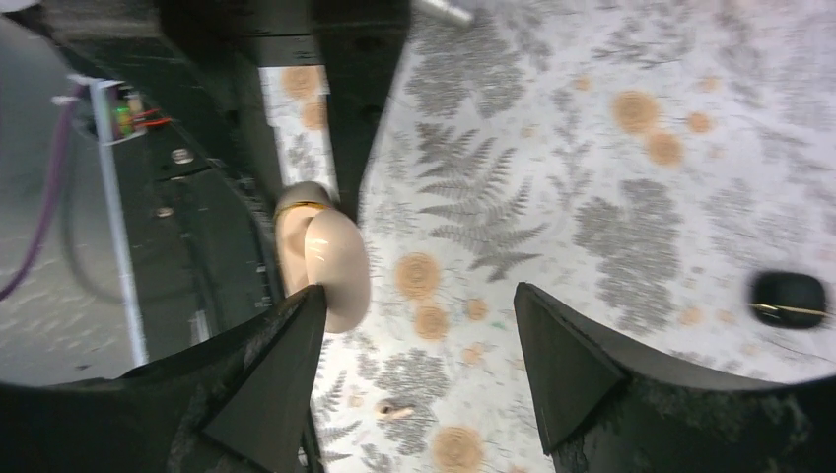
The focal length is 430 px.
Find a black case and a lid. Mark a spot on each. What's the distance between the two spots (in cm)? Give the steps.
Black case: pixel (789, 296), depth ≈ 32.0 cm
Lid: pixel (335, 261), depth ≈ 14.7 cm
Offset across the image ≈ 31.0 cm
Depth offset = 32.0 - 14.7 = 17.3 cm
Distance = √(offset across the image² + depth offset²) = √(31.0² + 17.3²) = 35.5 cm
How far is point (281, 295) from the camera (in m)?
0.37
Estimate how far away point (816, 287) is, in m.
0.32
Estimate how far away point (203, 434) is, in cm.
6.8
